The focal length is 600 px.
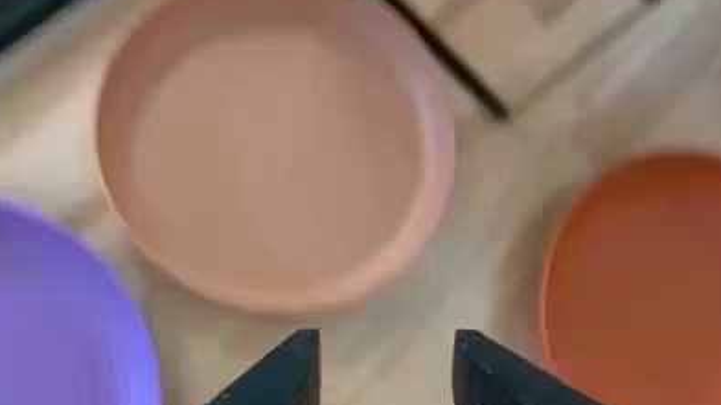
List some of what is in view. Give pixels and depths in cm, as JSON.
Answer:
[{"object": "tan plate", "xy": [273, 137], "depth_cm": 32.9}]

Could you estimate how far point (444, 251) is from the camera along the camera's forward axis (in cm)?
33.7

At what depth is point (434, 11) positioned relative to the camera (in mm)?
375

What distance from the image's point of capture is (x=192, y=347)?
0.29 m

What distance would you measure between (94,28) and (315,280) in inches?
7.03

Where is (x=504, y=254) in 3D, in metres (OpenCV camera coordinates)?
(0.083, 0.031, 0.344)

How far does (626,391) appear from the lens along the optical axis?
328 mm

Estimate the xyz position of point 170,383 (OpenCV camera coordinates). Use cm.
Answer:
(-9.4, 8.9, 28.4)

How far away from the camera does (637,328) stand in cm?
34.2

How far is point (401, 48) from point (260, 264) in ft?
0.48

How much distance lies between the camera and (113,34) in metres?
0.32

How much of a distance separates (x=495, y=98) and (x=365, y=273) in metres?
0.14

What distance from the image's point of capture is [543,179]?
363mm

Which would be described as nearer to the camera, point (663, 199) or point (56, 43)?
point (56, 43)

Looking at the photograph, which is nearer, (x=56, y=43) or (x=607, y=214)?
(x=56, y=43)

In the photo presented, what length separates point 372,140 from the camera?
0.34 metres

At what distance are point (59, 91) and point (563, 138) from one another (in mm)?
288

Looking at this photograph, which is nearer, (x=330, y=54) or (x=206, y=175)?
(x=206, y=175)
